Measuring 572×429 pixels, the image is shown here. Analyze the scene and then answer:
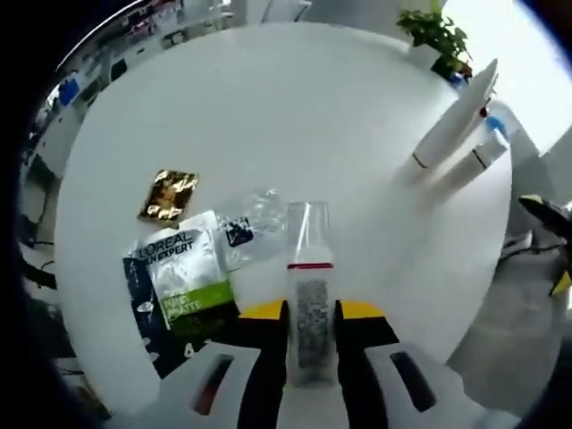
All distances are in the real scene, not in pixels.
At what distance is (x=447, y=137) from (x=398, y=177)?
0.287 feet

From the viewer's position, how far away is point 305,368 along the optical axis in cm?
8.2

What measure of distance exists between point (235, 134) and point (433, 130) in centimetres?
22.4

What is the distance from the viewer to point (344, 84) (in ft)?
0.937

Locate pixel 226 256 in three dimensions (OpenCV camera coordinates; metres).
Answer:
(-0.068, 0.032, 0.153)

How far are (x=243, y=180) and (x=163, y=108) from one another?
0.241 m

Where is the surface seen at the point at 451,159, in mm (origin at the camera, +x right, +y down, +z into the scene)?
(272, -112, 259)

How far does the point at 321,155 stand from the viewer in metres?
0.207

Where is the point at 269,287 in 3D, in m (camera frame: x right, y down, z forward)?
(-0.029, 0.056, 0.150)

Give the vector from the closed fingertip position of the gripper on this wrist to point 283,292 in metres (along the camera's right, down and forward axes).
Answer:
(-0.015, 0.010, 0.026)

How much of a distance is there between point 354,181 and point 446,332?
21.9 centimetres

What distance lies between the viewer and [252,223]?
0.550ft

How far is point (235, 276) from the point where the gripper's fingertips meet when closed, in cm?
6.1

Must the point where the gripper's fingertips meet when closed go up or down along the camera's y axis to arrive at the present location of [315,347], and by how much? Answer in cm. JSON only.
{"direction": "down", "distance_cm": 2.3}

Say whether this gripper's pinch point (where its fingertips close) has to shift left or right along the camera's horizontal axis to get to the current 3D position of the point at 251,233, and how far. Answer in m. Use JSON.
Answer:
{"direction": "left", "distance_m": 0.045}

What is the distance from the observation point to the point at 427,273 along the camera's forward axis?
0.174 m

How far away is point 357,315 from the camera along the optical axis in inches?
3.31

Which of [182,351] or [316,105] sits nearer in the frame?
[182,351]

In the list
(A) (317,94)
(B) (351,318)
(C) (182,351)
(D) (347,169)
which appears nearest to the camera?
(B) (351,318)

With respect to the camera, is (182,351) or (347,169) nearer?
(182,351)

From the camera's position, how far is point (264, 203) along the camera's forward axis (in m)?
0.177

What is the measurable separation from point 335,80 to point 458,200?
0.302 metres

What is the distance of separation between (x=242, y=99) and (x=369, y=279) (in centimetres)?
29.0

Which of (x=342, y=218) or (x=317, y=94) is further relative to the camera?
(x=317, y=94)

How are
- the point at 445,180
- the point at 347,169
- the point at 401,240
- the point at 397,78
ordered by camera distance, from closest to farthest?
the point at 401,240, the point at 347,169, the point at 445,180, the point at 397,78

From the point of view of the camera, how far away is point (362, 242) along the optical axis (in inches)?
6.95

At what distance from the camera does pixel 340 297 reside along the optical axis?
0.509 feet
